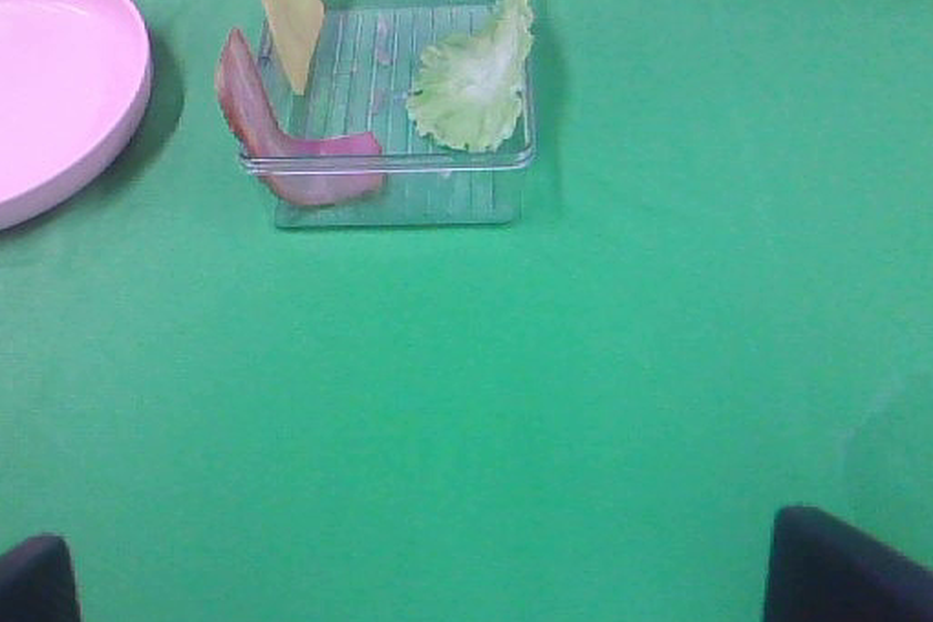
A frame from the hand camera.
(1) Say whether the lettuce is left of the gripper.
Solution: No.
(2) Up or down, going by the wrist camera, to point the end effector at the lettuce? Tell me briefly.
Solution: Up, in the camera frame.
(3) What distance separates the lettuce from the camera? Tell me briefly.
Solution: 481 mm, roughly.
